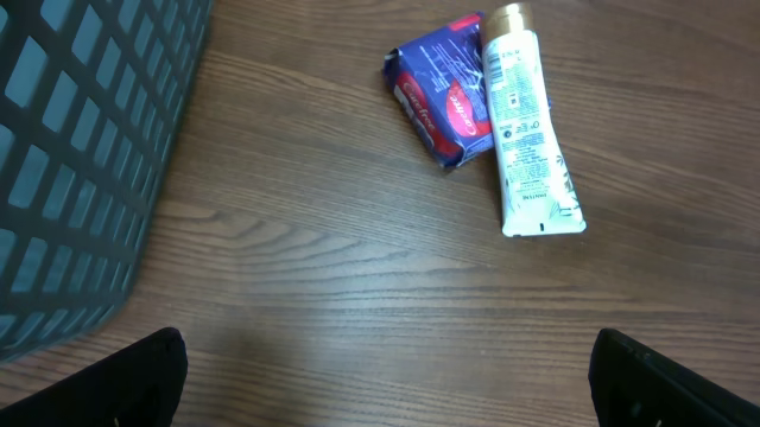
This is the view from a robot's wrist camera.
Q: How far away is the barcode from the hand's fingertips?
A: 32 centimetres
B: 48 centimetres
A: A
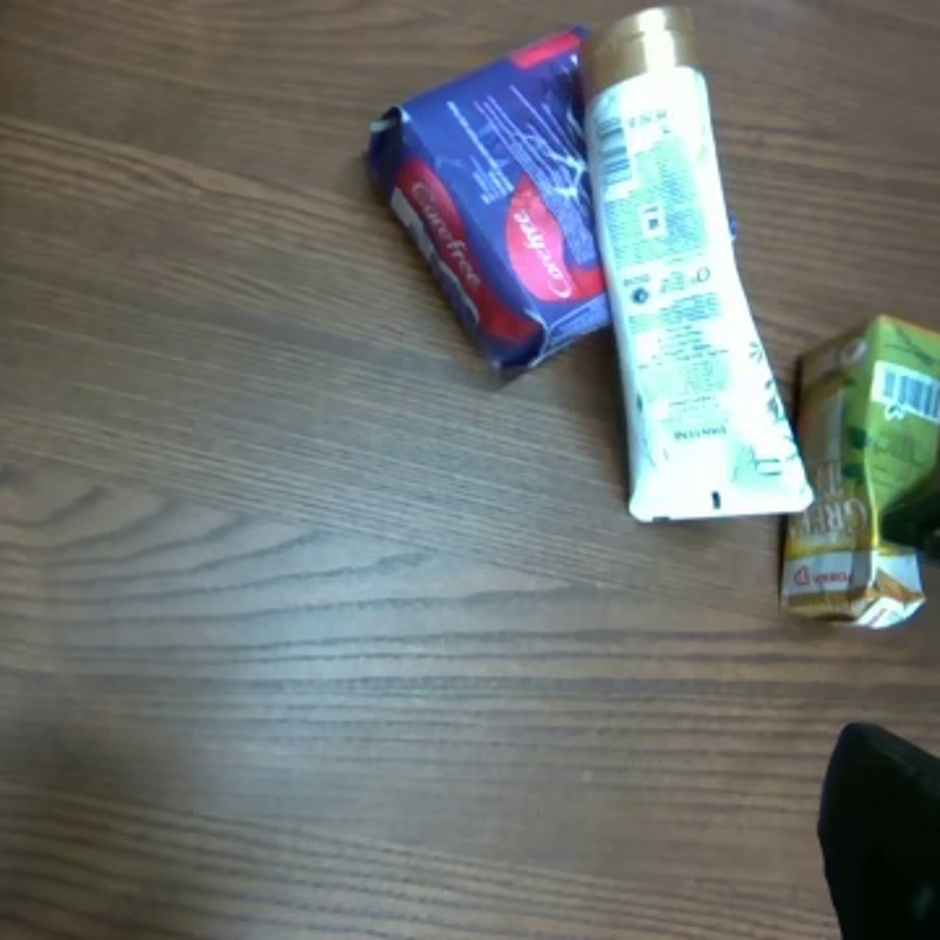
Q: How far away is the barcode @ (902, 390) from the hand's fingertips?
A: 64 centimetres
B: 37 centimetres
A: B
